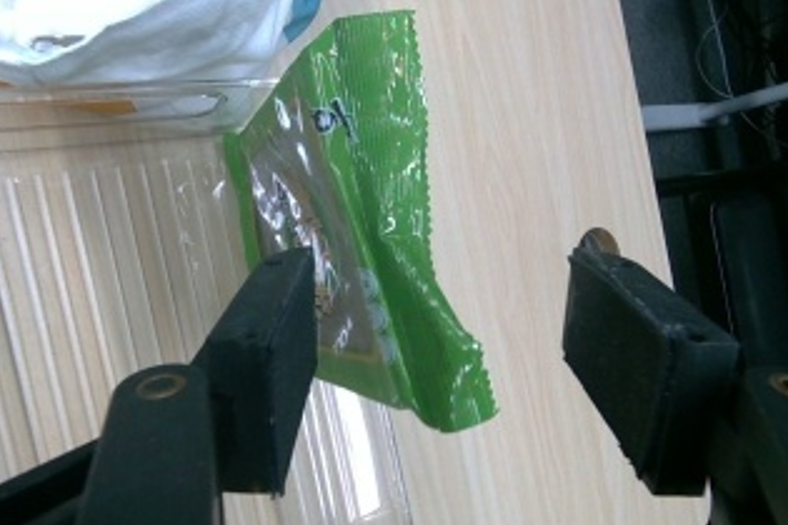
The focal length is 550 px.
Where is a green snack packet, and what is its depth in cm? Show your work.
Pixel: (326, 151)
Opposite edges: (310, 46), (387, 403)
Size in pixels = √((387 − 310)² + (403 − 46)²) = 365 px
Physical size ≈ 10.4 cm
Depth = focal length × physical size / size in pixels = 550 × 10.4 / 365 = 15.7 cm
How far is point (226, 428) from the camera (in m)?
0.072
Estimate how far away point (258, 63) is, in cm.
20.9
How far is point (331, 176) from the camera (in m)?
0.151
